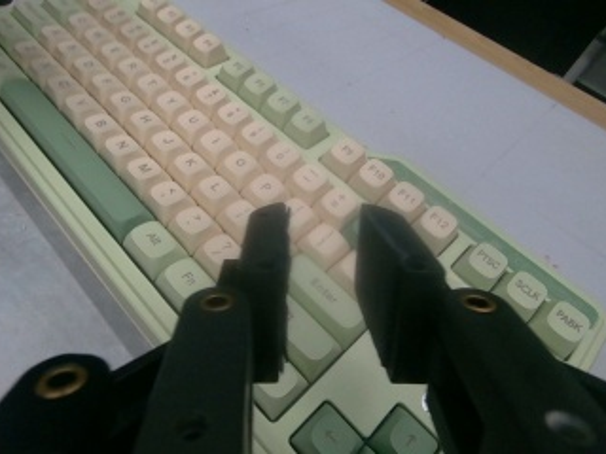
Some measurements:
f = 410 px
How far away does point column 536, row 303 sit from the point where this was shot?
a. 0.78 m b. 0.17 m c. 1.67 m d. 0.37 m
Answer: b. 0.17 m
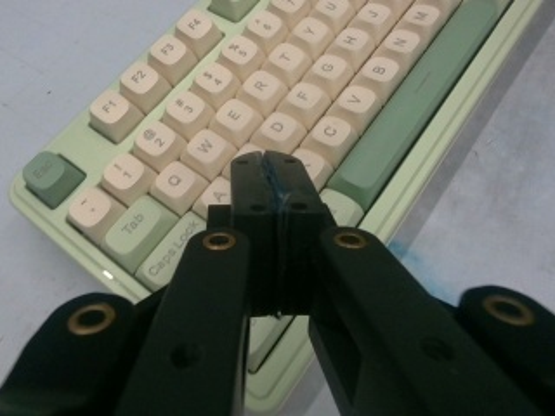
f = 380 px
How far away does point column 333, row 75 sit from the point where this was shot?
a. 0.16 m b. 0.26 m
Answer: a. 0.16 m
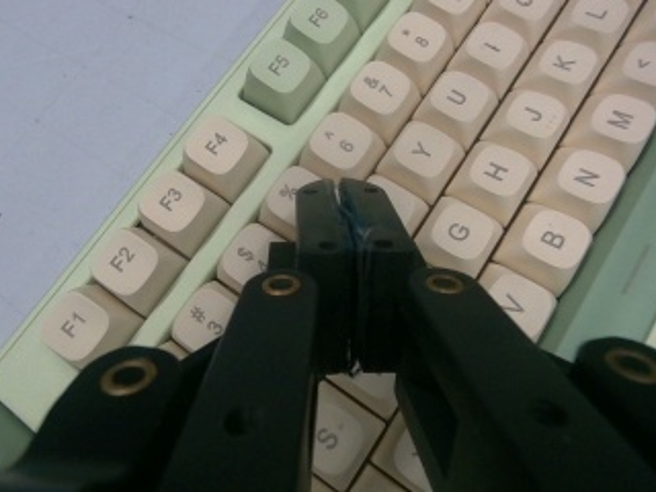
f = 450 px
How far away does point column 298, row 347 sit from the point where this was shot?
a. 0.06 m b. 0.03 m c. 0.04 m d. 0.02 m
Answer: a. 0.06 m
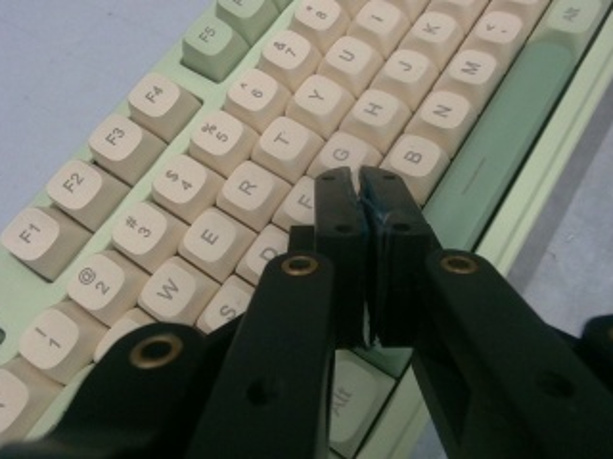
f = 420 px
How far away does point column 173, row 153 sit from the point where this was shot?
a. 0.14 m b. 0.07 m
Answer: a. 0.14 m
